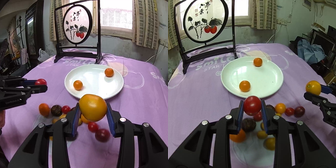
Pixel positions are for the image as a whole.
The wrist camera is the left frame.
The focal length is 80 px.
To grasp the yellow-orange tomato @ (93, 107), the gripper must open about 3.8 cm.
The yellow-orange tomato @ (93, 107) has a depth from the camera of 9.9 cm.
